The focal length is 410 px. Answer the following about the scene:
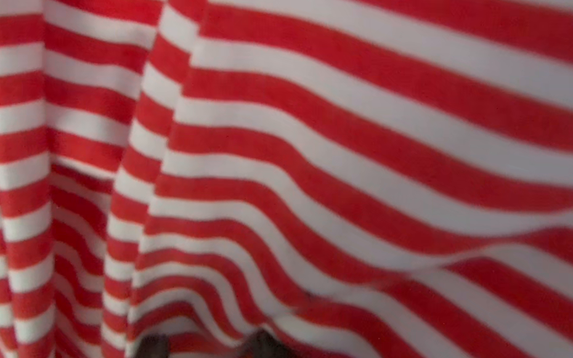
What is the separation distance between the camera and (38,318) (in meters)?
0.09

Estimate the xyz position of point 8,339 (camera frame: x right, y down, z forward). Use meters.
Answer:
(-0.067, 0.036, 0.094)

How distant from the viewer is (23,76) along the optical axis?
7.0cm

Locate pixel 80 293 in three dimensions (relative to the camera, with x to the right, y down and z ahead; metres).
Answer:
(-0.053, 0.027, 0.103)

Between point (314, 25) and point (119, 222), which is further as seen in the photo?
point (119, 222)

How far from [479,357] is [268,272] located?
37 millimetres

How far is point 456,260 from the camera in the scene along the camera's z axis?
7.7 centimetres

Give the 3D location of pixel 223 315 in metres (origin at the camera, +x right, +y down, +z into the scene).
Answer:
(-0.014, 0.027, 0.092)

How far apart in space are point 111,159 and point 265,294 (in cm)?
4.1

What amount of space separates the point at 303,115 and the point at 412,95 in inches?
0.65

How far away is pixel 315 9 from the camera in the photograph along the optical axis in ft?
0.20

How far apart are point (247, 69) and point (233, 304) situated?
0.05 metres

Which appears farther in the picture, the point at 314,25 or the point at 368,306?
the point at 368,306

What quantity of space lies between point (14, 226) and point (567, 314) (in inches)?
3.95

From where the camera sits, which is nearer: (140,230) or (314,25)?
(314,25)

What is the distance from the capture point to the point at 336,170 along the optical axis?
0.238ft

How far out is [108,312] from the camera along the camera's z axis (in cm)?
9.5

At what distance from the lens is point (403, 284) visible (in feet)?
0.27

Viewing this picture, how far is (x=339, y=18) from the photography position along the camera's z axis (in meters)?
0.06

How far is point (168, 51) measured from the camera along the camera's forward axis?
0.07 metres
